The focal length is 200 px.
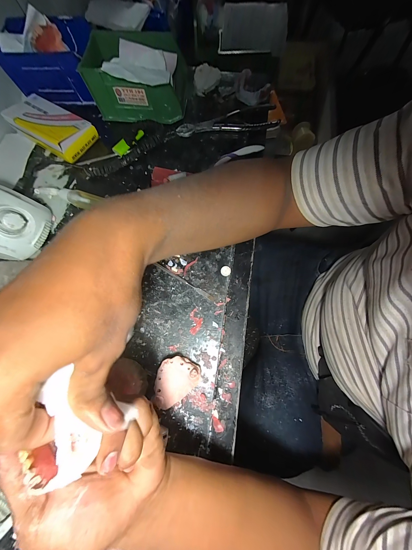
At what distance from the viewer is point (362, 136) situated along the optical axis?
0.678ft

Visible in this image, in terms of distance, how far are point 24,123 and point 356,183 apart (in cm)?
53.4

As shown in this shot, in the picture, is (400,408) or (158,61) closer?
(400,408)

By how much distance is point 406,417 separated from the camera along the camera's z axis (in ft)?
0.737

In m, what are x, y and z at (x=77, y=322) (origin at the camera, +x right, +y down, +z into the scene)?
(-0.064, 0.023, 0.100)

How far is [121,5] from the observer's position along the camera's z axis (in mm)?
554

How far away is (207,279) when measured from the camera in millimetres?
326

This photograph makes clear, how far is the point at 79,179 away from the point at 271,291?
470 mm

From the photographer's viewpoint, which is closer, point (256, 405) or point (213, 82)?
point (213, 82)

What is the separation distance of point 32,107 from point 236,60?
0.550 meters

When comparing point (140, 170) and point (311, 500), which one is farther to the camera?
point (140, 170)

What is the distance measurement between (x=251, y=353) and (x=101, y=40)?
0.745 m

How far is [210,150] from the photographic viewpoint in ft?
1.259

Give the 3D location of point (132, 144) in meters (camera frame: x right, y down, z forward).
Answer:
(-0.139, -0.245, 0.383)

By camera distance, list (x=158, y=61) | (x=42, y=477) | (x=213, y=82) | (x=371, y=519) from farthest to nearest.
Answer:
(x=213, y=82) > (x=158, y=61) > (x=371, y=519) > (x=42, y=477)

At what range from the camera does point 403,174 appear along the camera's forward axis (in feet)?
0.599

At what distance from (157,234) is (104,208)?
0.035 metres

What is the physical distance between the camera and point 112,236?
0.116 m

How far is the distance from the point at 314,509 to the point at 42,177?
665 millimetres

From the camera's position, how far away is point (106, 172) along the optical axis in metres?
0.376

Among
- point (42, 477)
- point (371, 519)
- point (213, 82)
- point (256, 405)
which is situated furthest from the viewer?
point (256, 405)

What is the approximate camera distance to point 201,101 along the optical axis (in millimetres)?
402

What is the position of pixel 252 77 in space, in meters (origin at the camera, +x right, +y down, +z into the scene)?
(0.094, -0.401, 0.412)
